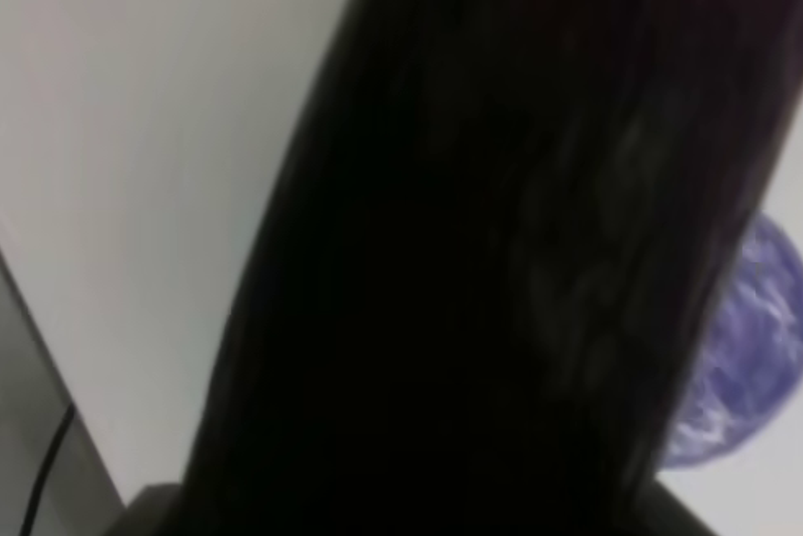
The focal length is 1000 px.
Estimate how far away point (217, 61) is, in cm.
30.2
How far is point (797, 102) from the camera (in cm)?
31.6
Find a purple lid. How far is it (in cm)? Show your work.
Position in the image: (754, 335)
Endpoints: (718, 456), (796, 248)
Size in pixels = √((796 - 718)² + (456 - 248)²) = 222 px
Physical size ≈ 4.8 cm
Depth = focal length × physical size / size in pixels = 1000 × 4.8 / 222 = 21.6 cm
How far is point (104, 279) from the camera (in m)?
0.315
